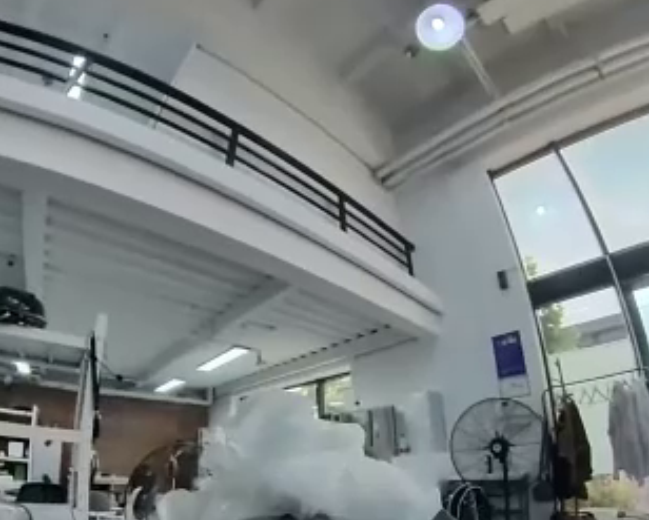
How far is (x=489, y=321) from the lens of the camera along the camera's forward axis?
324.9 cm

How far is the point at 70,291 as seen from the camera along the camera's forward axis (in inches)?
107.73

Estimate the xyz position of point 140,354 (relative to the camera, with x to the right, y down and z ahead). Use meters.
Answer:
(-2.947, 1.356, 4.452)

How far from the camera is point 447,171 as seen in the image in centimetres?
452.2

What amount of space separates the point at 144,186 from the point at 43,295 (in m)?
2.20

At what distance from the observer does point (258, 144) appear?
2910 millimetres

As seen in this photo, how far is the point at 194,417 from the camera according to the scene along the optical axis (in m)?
6.09

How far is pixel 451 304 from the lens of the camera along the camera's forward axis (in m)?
3.65

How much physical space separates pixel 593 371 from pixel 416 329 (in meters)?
1.89

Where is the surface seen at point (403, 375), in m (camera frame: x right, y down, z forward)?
(0.995, 1.383, 3.679)

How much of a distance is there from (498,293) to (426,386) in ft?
4.36

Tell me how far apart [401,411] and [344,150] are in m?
3.41

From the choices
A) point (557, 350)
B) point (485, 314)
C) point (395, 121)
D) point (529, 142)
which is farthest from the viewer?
point (395, 121)

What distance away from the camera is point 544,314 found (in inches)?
120.14

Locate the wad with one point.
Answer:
(279, 445)

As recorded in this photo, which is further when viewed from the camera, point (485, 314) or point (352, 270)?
point (485, 314)

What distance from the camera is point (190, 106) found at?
8.323ft

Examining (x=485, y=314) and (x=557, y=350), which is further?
(x=485, y=314)
